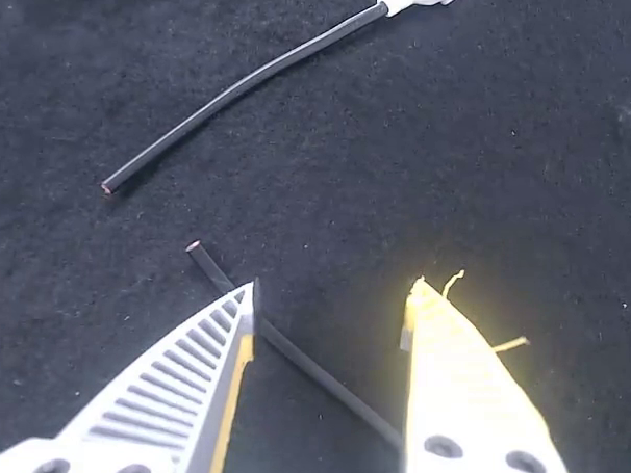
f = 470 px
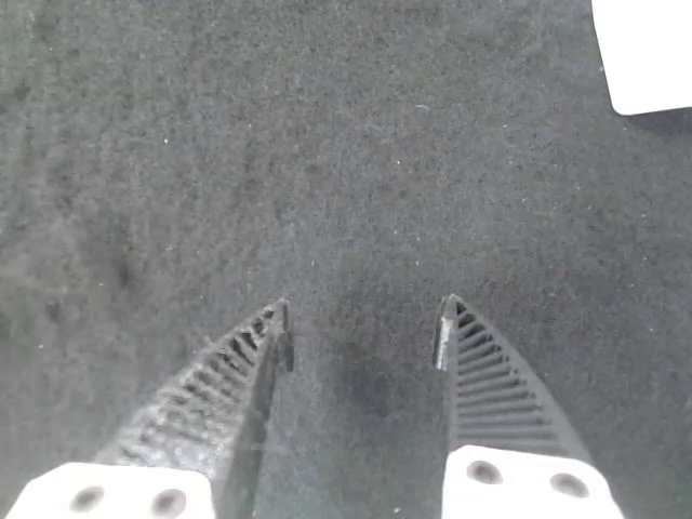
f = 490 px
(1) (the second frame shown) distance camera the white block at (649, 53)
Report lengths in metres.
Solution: About 0.152m.
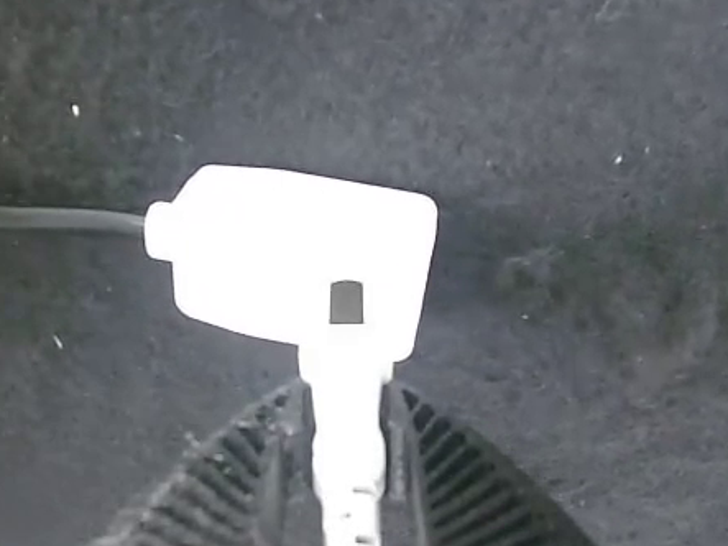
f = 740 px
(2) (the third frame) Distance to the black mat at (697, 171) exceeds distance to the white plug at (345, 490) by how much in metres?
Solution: About 0.021m.
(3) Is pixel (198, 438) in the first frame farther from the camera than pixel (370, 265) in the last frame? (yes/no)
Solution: No.
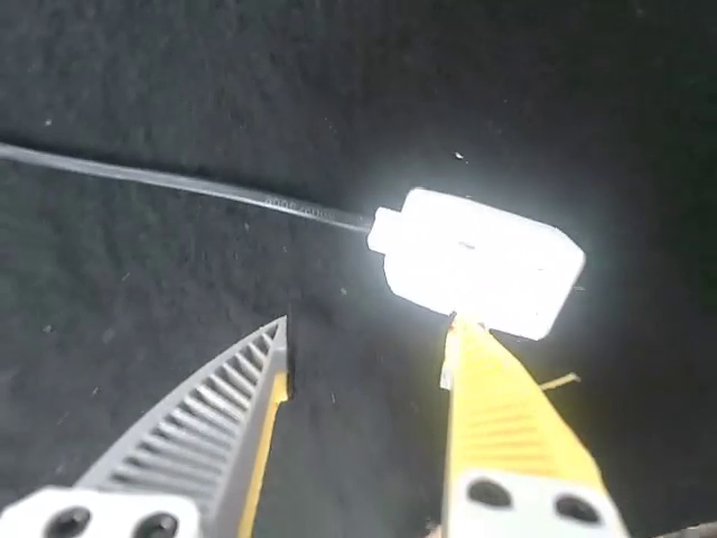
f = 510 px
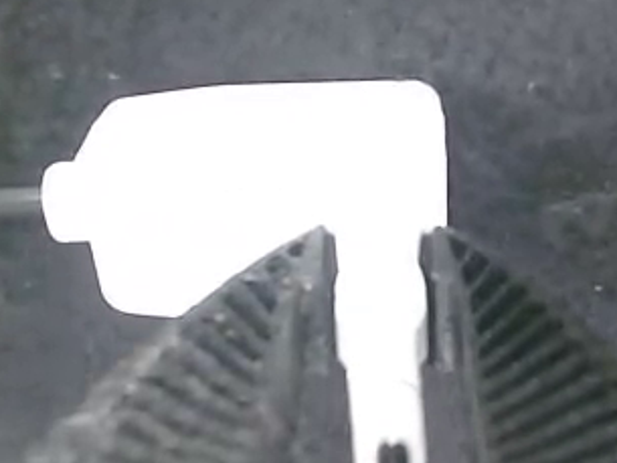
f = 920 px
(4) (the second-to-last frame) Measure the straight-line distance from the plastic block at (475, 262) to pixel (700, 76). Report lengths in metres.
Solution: About 0.083m.
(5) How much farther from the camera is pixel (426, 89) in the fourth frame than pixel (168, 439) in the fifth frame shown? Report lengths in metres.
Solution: 0.049m.
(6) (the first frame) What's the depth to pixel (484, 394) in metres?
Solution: About 0.087m.
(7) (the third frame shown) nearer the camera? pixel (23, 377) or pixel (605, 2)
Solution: Pixel (605, 2).
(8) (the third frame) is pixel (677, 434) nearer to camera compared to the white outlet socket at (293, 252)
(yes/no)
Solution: No.
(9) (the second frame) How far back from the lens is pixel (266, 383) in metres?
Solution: About 0.107m.
